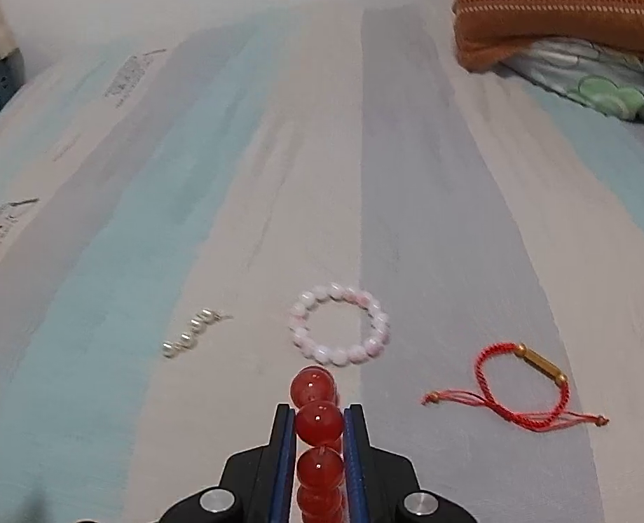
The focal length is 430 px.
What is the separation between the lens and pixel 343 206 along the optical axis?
419mm

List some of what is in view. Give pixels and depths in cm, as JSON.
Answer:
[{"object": "striped bedsheet", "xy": [241, 193], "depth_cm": 45.9}]

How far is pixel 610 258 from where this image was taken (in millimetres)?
333

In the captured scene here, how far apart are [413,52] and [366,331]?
663 mm

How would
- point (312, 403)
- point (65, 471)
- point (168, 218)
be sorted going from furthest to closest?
point (168, 218) → point (65, 471) → point (312, 403)

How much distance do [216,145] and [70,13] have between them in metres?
0.904

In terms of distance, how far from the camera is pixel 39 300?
367 millimetres

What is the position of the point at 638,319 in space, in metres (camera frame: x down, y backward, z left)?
(0.038, -0.279, -0.255)

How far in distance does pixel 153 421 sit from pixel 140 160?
41.8cm

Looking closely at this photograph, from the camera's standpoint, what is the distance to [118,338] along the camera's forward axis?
31.8 cm

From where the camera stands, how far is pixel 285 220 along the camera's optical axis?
41.0 centimetres

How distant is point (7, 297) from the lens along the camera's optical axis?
378 millimetres

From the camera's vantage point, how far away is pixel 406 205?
1.352 feet

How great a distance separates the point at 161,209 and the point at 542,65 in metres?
0.647

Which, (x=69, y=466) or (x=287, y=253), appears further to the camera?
(x=287, y=253)

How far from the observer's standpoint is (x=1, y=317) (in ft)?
1.169

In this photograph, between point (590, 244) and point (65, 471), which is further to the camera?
point (590, 244)

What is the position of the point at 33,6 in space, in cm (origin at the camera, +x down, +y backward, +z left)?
(-79.0, -90.1, 83.7)
